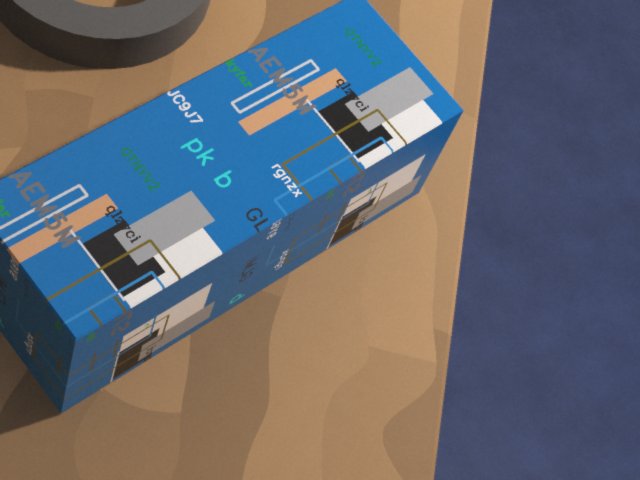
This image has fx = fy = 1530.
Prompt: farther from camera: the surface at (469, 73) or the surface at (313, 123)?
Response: The surface at (469, 73)

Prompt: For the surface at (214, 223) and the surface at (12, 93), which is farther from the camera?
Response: The surface at (12, 93)

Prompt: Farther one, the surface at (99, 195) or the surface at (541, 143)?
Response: The surface at (541, 143)

